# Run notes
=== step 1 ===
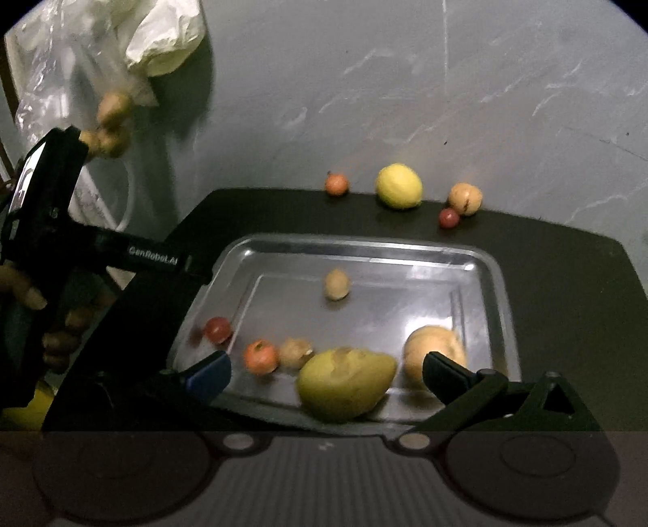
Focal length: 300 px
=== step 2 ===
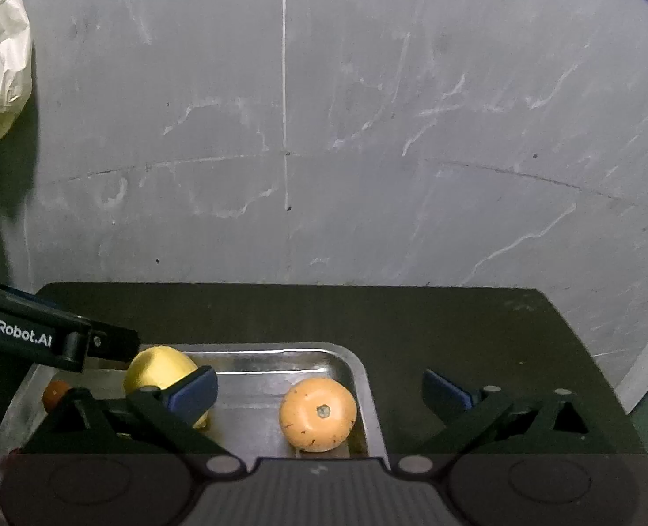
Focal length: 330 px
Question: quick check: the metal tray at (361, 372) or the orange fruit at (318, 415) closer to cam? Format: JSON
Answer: {"value": "orange fruit"}

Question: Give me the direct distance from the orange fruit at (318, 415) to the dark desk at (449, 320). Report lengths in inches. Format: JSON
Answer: {"value_in": 7.1}

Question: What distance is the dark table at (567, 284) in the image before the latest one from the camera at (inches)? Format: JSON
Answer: {"value_in": 10.3}

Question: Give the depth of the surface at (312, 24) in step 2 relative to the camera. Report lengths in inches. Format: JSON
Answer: {"value_in": 8.9}

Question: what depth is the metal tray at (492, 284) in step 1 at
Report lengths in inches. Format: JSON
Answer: {"value_in": 10.0}

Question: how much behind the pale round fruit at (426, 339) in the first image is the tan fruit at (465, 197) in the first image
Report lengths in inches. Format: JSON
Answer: {"value_in": 5.0}

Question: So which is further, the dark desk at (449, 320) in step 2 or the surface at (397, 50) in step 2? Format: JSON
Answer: {"value": "dark desk at (449, 320) in step 2"}

